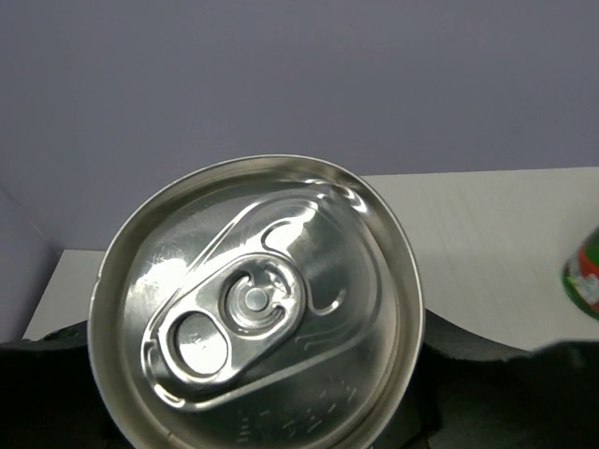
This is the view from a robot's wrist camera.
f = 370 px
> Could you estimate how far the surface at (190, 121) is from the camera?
I'd say 44.7 centimetres.
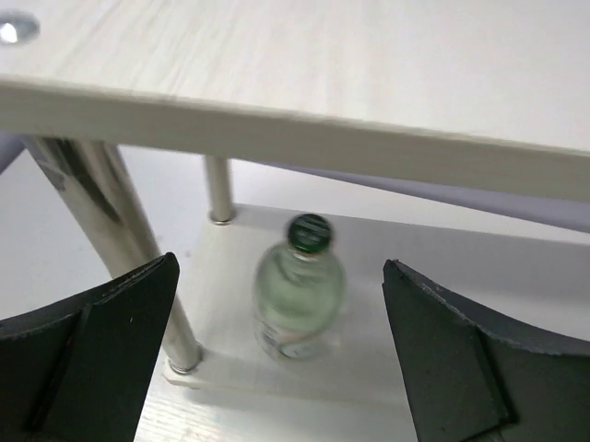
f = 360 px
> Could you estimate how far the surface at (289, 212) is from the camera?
I'd say 41.7 centimetres.
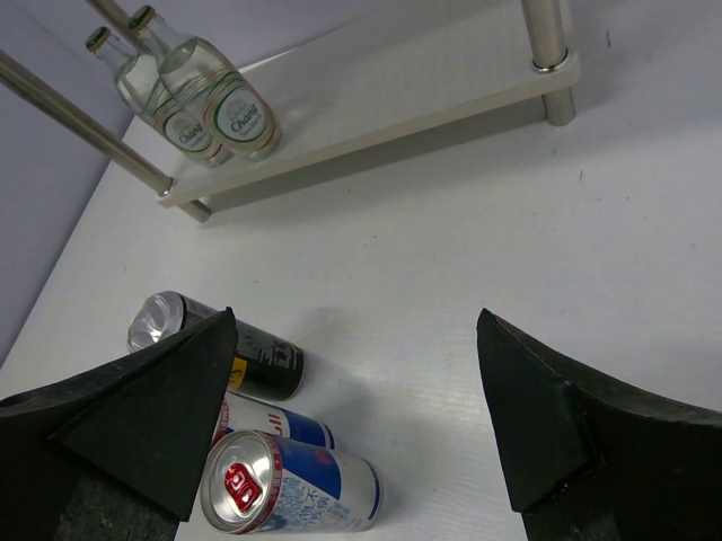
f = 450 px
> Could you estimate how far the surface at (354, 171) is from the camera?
I'd say 50.4 centimetres.
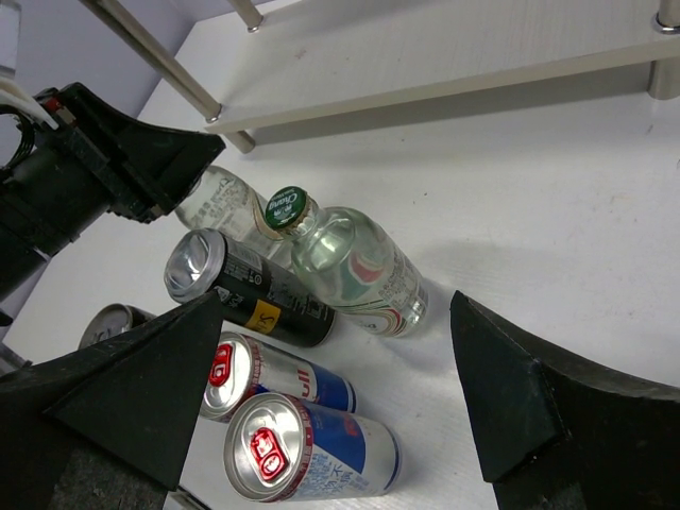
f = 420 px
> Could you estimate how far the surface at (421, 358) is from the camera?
I'd say 32.9 centimetres.
